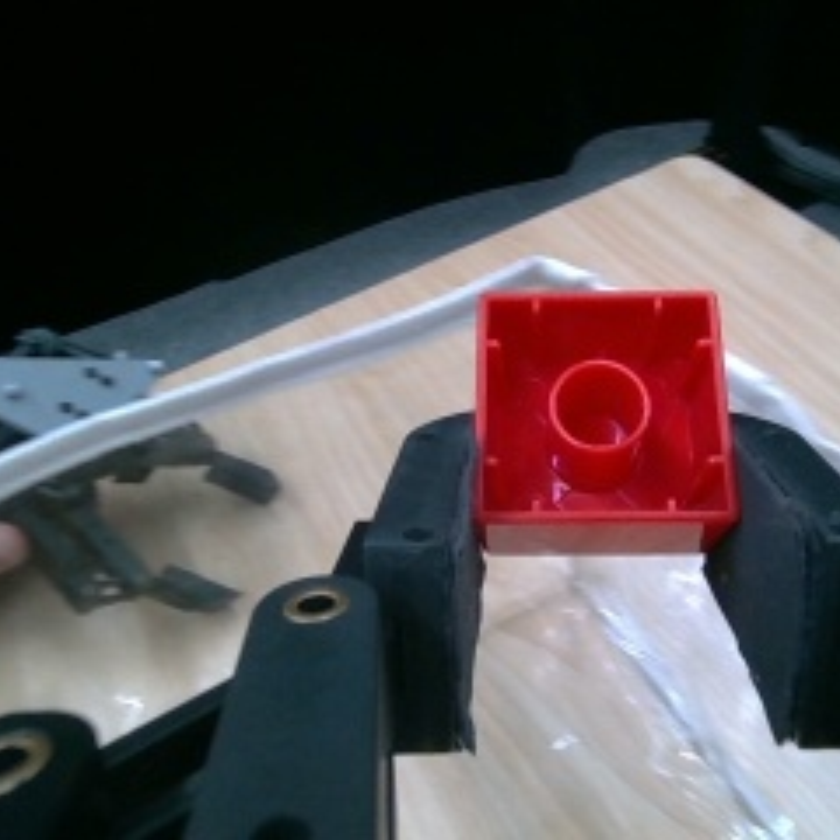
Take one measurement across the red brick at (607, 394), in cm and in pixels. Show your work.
True span: about 3.3 cm
Edges: (607, 292), (607, 551)
Apparent span = 551 - 292 = 259 px
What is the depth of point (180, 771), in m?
0.062
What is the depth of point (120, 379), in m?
0.340
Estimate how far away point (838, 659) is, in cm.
7.5
